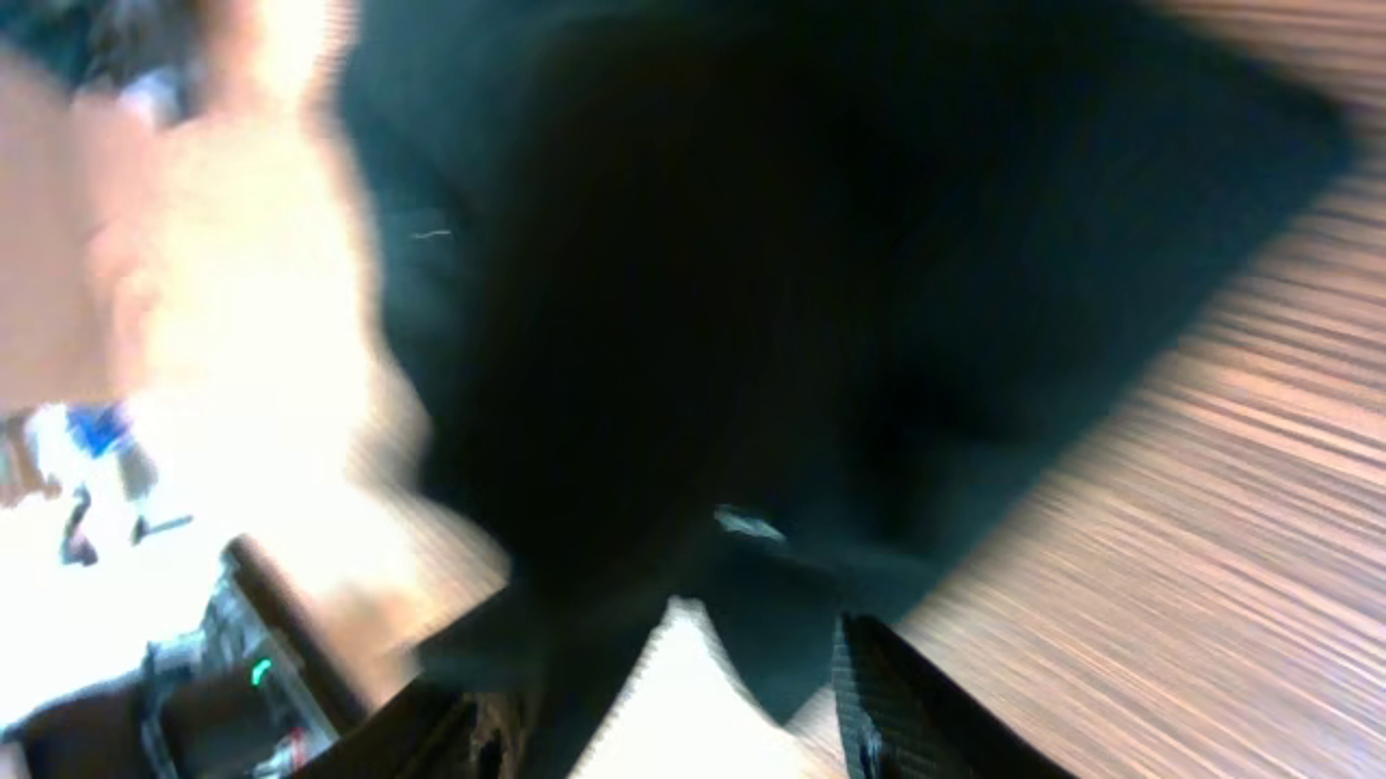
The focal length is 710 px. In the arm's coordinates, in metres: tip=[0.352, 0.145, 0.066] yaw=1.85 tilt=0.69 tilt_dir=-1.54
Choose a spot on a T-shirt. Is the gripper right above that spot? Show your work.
T-shirt: at (824, 282)
Going straight down, the gripper lands at: (902, 481)
Offset right in the image: about -0.019 m
Offset up in the image: about 0.041 m
Image right, in the arm's axes = (cos(yaw), sin(yaw)) = (cos(1.85), sin(1.85)) = (-0.276, 0.961)
Image up, in the arm's axes = (-sin(yaw), cos(yaw)) = (-0.961, -0.276)
Move = offset right * image right + offset up * image up = -0.019 * (-0.276, 0.961) + 0.041 * (-0.961, -0.276) = (-0.034, -0.030) m
Target = tip + move = (0.352, 0.145) + (-0.034, -0.030) = (0.318, 0.115) m
Length of the move = sqrt((-0.034)^2 + (-0.030)^2) = 0.045 m
Lined up (within 0.02 m)? 0.045 >= 0.02, so no
